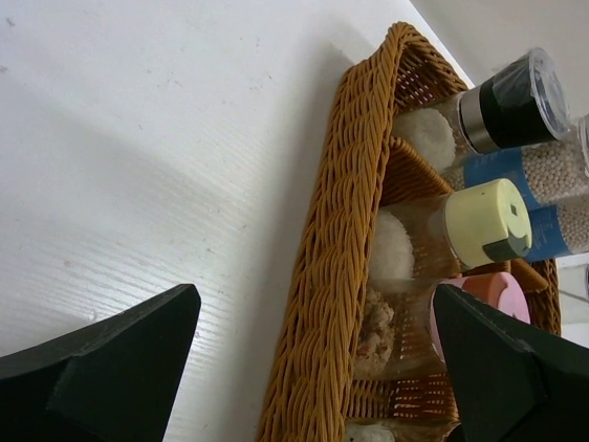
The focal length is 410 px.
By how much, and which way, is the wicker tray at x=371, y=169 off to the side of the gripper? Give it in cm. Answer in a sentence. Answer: The TCP must translate sideways to align with the wicker tray, by 3.0 cm to the right.
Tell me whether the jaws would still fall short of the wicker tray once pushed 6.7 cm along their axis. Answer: yes
